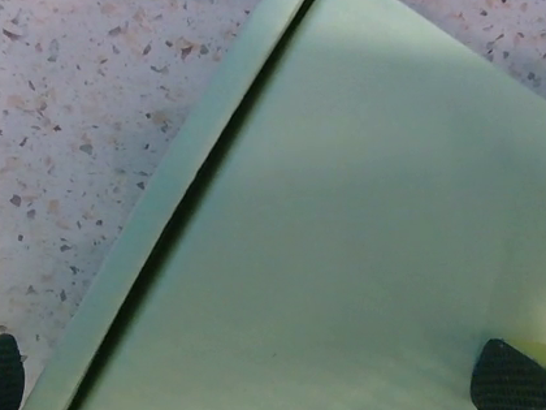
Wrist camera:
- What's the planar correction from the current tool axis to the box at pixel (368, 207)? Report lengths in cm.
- 2.0cm right, then 2.9cm up
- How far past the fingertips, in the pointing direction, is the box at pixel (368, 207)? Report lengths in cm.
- approximately 0.8cm
